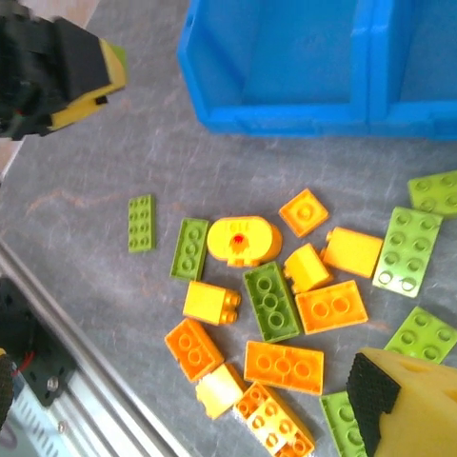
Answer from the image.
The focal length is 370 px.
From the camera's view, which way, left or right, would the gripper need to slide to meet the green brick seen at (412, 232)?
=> right
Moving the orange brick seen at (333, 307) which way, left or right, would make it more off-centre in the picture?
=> right
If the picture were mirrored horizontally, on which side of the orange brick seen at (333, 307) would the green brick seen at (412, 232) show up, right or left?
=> left
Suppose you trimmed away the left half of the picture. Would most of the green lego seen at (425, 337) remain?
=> yes
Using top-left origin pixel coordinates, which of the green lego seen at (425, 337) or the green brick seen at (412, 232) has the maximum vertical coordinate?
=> the green lego
